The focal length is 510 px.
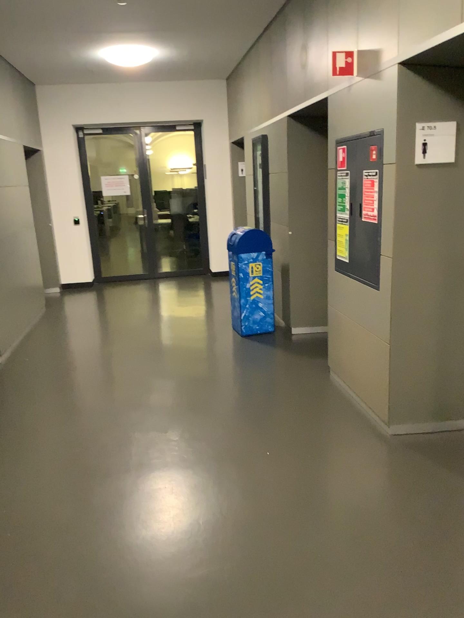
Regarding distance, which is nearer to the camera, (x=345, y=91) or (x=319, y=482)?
(x=319, y=482)

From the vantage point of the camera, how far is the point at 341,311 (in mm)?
3752

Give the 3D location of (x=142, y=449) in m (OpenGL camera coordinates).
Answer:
(-0.53, -0.88, -3.07)

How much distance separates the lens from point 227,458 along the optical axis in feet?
9.59

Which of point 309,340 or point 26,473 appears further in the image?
point 309,340

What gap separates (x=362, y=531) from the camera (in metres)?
2.28

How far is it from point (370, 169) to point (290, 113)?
1572mm

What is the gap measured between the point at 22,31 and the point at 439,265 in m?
4.16

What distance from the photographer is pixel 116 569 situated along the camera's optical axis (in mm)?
2123

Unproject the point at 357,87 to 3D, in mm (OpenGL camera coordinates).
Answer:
(769, 1308, -3109)

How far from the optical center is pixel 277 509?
245 centimetres

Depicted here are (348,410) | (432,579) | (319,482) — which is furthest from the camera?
(348,410)

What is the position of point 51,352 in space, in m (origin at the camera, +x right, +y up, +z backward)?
(-1.71, -0.48, -4.87)

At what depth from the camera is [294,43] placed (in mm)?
4301

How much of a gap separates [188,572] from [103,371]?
249 cm

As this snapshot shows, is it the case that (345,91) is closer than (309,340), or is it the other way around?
(345,91)

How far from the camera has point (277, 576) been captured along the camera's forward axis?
2.05 metres

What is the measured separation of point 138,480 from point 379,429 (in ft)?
4.84

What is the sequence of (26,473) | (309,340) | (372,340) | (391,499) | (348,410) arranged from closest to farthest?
1. (391,499)
2. (26,473)
3. (372,340)
4. (348,410)
5. (309,340)

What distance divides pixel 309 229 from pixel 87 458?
302 centimetres

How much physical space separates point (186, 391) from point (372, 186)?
1988 mm

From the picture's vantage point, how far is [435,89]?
104 inches

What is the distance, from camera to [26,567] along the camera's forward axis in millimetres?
2172
